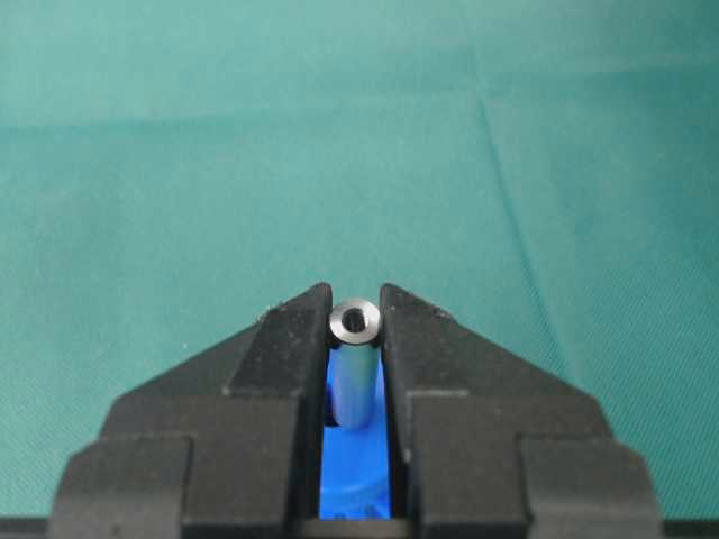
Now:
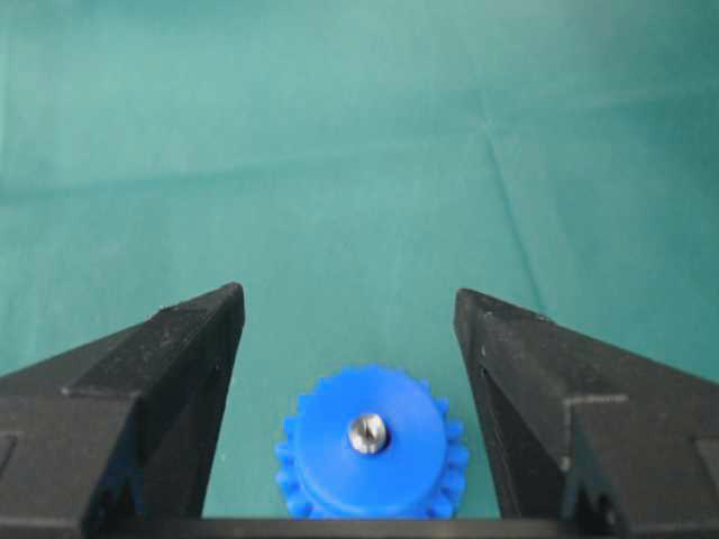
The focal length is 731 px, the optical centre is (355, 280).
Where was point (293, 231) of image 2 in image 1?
[263, 186]
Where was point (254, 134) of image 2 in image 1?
[225, 81]
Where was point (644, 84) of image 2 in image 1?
[648, 51]
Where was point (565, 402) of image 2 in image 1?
on the gripper
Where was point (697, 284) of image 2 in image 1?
[700, 261]
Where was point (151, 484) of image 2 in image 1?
on the gripper
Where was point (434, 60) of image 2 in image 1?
[425, 14]
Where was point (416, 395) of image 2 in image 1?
hidden
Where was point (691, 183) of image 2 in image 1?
[696, 156]
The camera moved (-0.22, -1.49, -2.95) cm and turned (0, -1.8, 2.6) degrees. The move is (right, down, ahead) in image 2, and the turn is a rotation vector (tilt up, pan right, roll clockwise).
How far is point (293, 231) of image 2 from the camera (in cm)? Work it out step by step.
Match in image 1: (263, 186)
Lens distortion: small
Corrected for the turn = (263, 186) rotated by (0, 1.8, -2.6) degrees = (282, 190)
Parallax in y = 190 - 231 = -41 px
Pixels from centre = 190 - 280 = -90 px
Depth = (focal length * move down - pixels from centre * move ahead) / parallax = (731 * (-1.49) - (-90) * (-2.95)) / (-41) = (-1089.19 - 265.5) / (-41) = -1354.69 / (-41) = 33.0 cm
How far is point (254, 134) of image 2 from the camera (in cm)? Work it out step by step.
Match in image 1: (225, 81)
Lens distortion: small
Corrected for the turn = (225, 81) rotated by (0, 1.8, -2.6) degrees = (240, 88)
Parallax in y = 88 - 134 = -46 px
Pixels from centre = 88 - 280 = -192 px
Depth = (focal length * move down - pixels from centre * move ahead) / parallax = (731 * (-1.49) - (-192) * (-2.95)) / (-46) = (-1089.19 - 566.4) / (-46) = -1655.59 / (-46) = 36.0 cm
